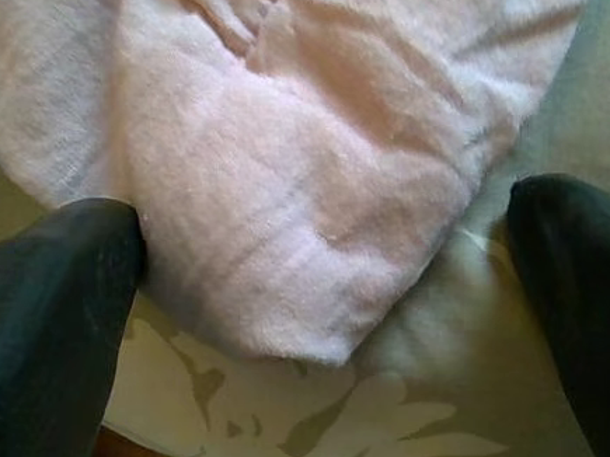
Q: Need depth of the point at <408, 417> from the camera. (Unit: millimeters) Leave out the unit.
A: 110
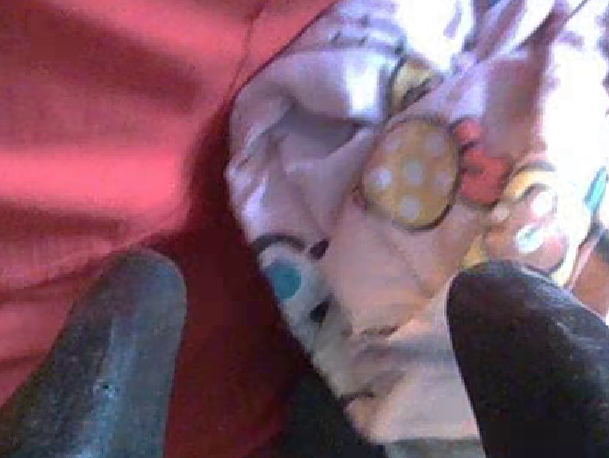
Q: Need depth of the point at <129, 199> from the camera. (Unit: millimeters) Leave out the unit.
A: 246
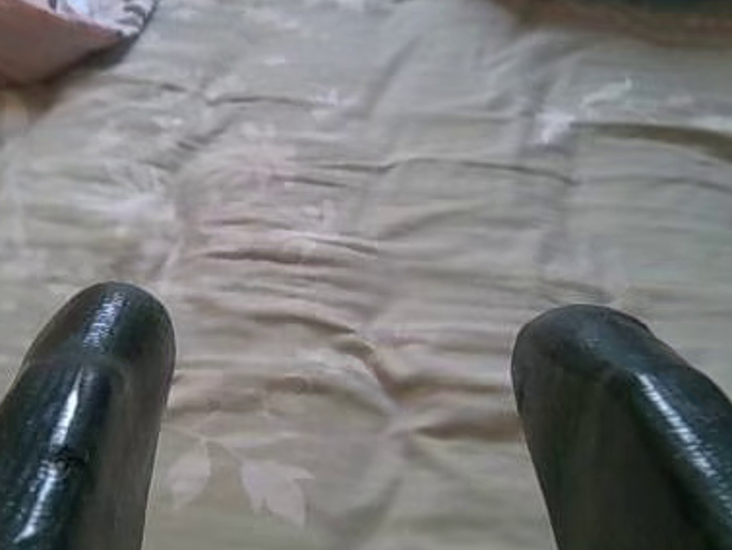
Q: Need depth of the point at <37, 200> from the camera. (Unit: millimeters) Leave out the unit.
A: 396
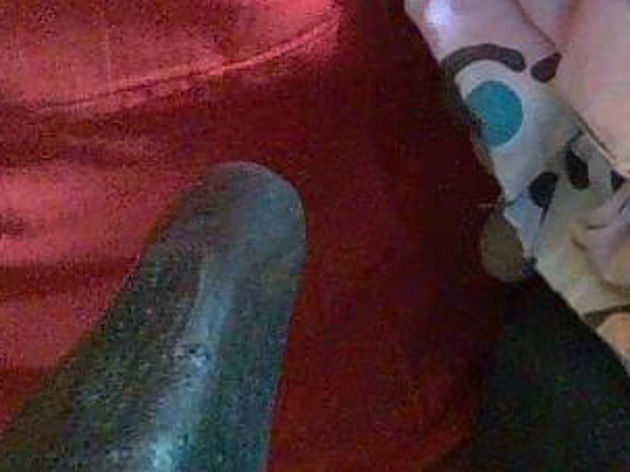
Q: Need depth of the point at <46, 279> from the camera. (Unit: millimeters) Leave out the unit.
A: 262
